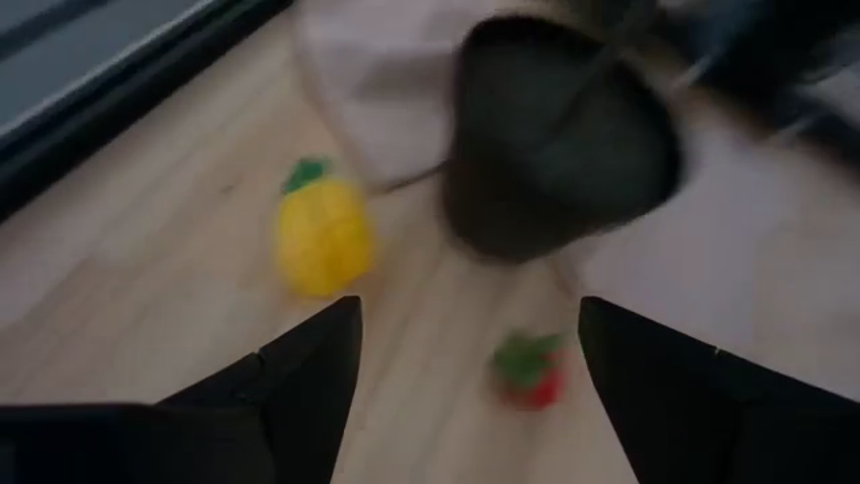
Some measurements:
If the image were flipped left-to-right, on which side of the yellow fruit seen at column 323, row 235 would the strawberry seen at column 528, row 374 be, right or left? Answer in JSON. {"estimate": "left"}
Trimming the picture strip by strip from its bottom, does the strawberry seen at column 528, row 374 survive longer than the yellow fruit seen at column 323, row 235? Answer in JSON. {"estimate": "no"}
Suppose a sheet of paper hides the photo's left half. Would most of the plant pot seen at column 565, row 148 be hidden? Answer in JSON. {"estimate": "no"}
Suppose the yellow fruit seen at column 323, row 235 is moved to where the strawberry seen at column 528, row 374 now sits. Which way does it go in the image, right or left? Answer in JSON. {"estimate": "right"}
